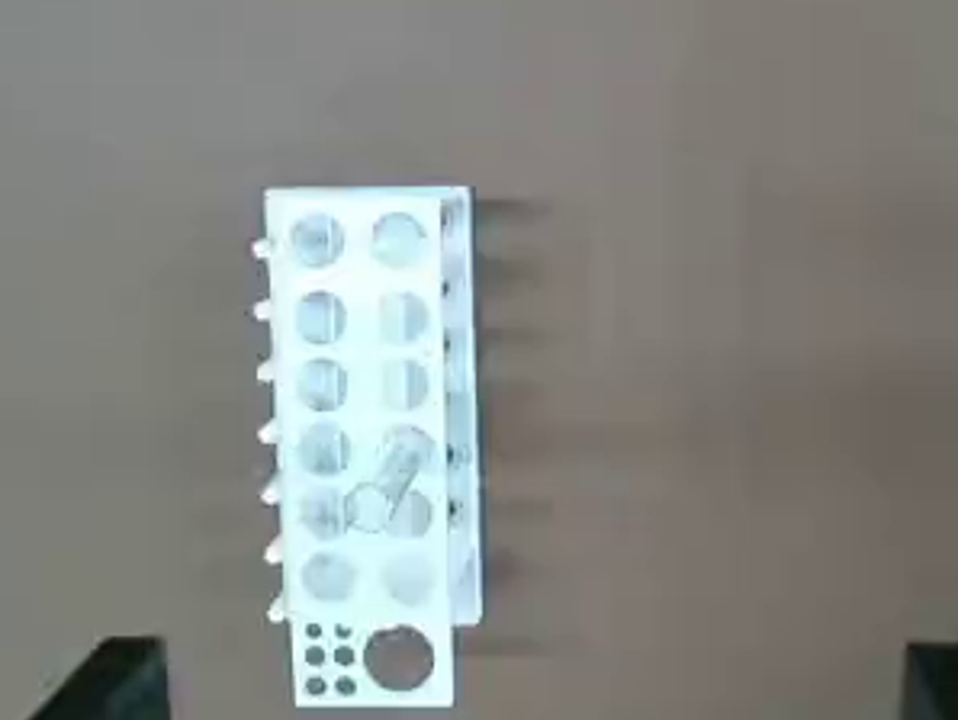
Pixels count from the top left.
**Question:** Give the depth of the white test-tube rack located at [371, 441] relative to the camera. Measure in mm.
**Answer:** 528

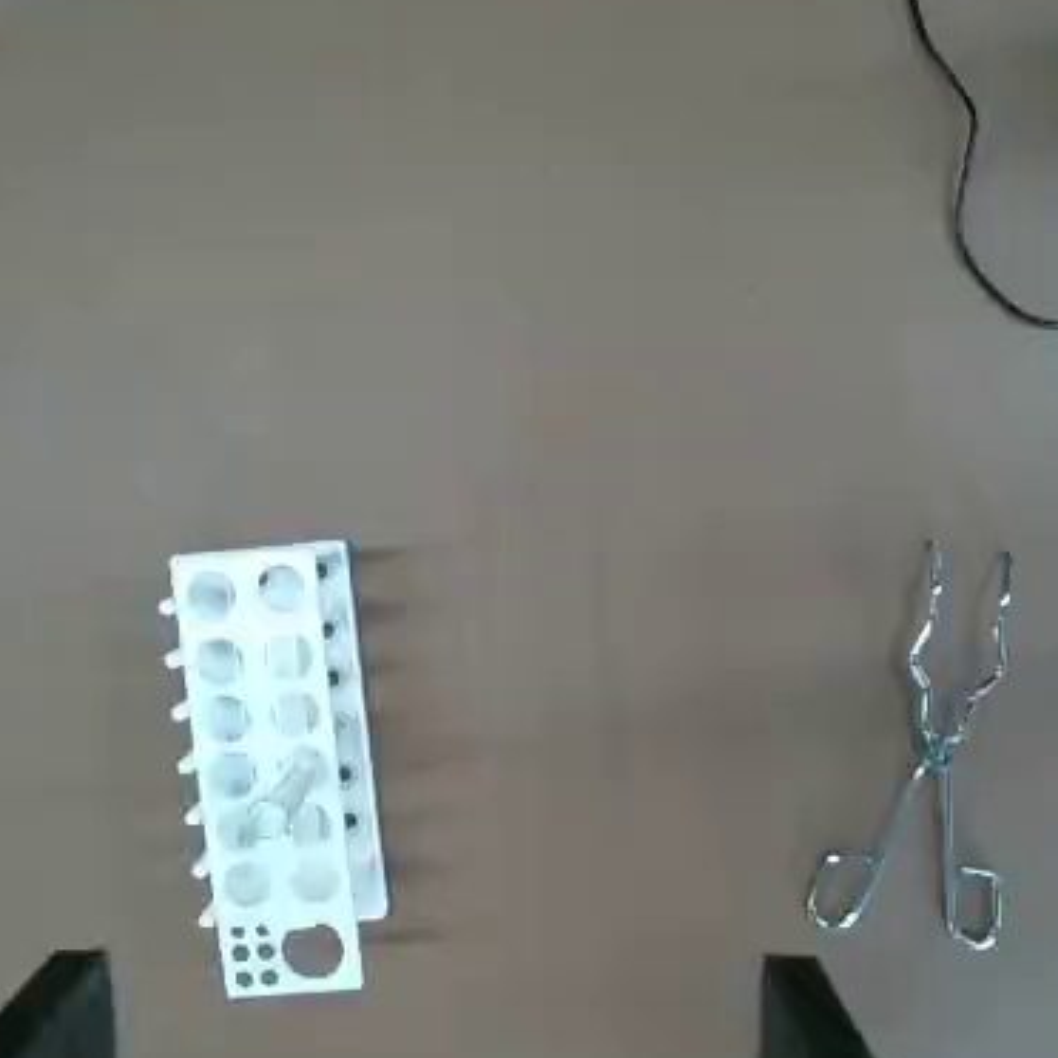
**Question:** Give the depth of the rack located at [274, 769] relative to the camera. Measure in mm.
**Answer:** 540

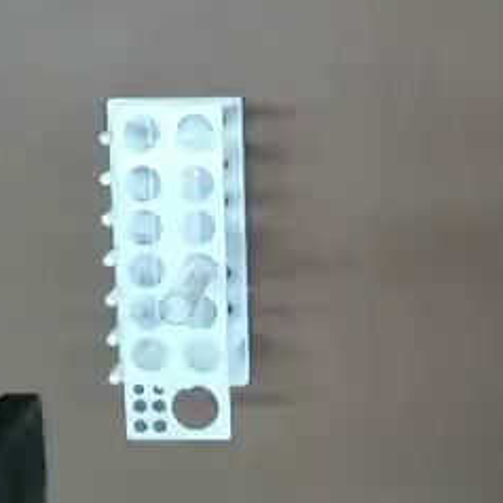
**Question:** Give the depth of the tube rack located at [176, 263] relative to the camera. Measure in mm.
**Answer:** 527

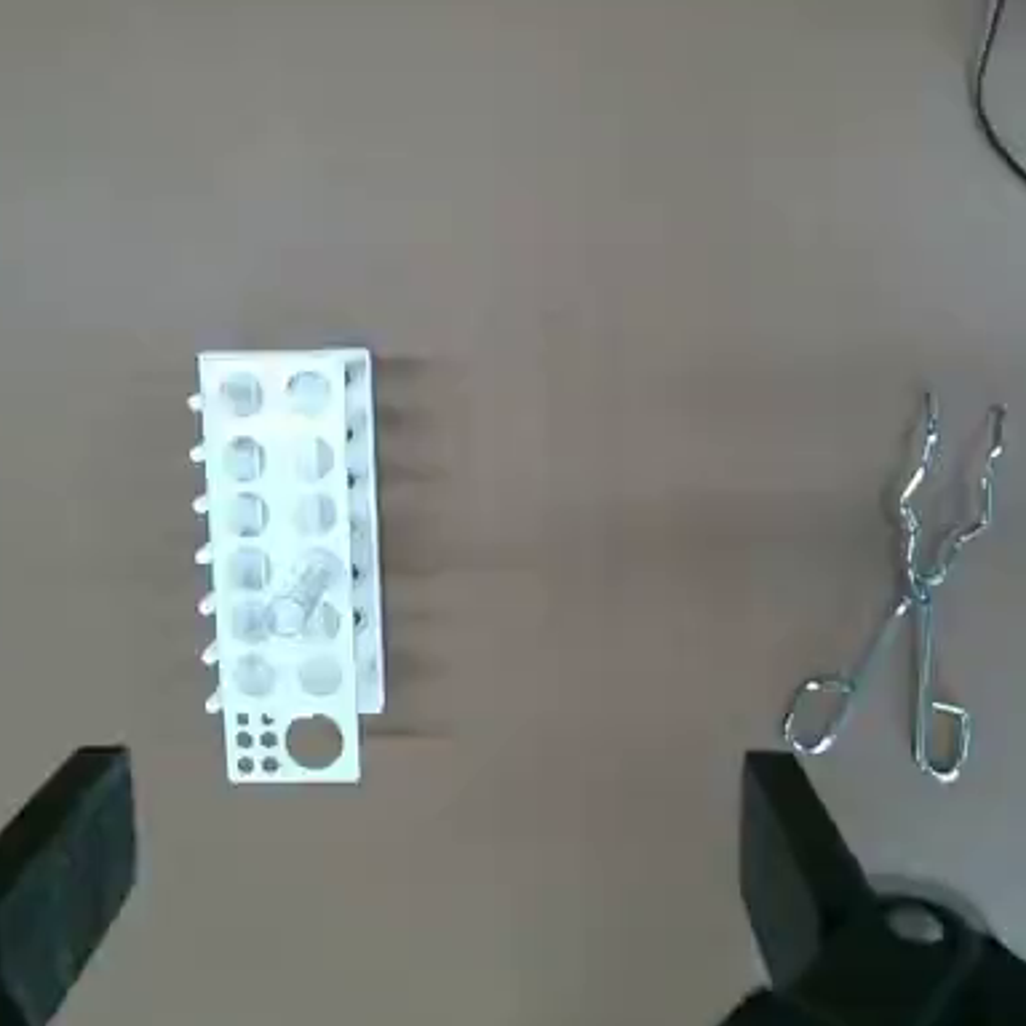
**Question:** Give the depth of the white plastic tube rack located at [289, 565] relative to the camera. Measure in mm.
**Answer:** 526

